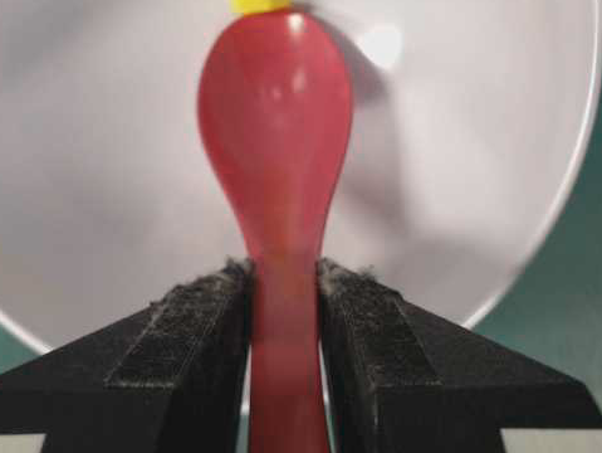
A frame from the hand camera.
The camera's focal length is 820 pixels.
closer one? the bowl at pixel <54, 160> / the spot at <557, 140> The spot at <557, 140>
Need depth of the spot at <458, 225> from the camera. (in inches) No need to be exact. 7 inches
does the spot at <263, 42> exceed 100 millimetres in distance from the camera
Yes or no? Yes
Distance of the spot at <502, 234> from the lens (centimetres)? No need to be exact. 16 centimetres
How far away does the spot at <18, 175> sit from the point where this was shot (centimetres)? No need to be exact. 20 centimetres
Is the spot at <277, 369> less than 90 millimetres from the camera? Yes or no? No
